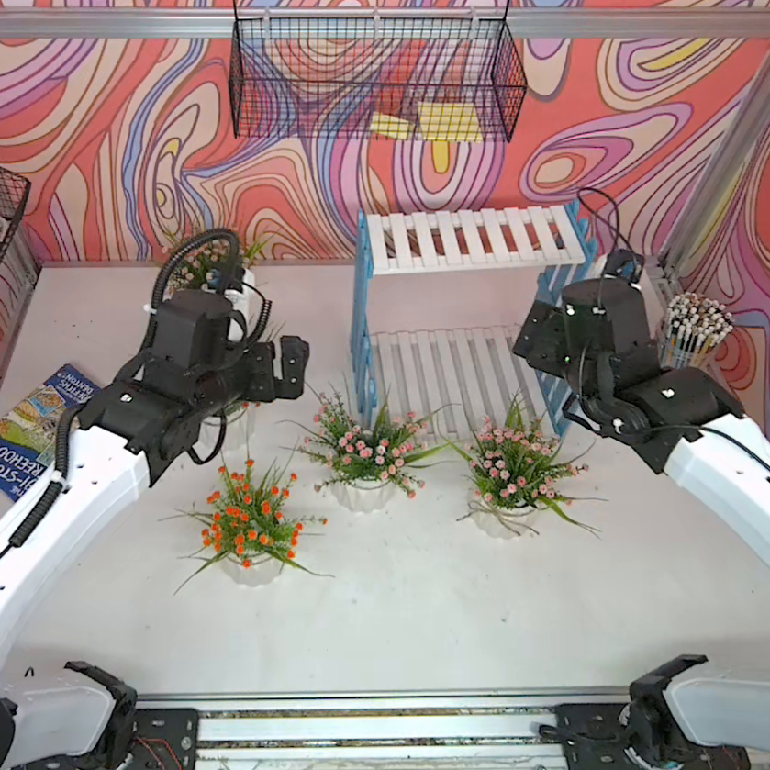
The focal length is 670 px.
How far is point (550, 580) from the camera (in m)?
0.875
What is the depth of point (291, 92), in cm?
102.4
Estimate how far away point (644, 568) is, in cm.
88.3
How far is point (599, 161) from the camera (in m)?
1.125
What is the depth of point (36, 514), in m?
0.465
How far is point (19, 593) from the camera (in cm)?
43.4
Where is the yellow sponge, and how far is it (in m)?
(435, 125), 0.850 m
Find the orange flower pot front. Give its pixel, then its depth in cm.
(244, 532), 74.9 cm
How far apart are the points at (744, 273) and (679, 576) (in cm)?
50.5
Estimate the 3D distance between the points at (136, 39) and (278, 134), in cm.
25.0
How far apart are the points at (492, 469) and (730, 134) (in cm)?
69.5
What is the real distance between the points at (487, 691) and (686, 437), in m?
0.455
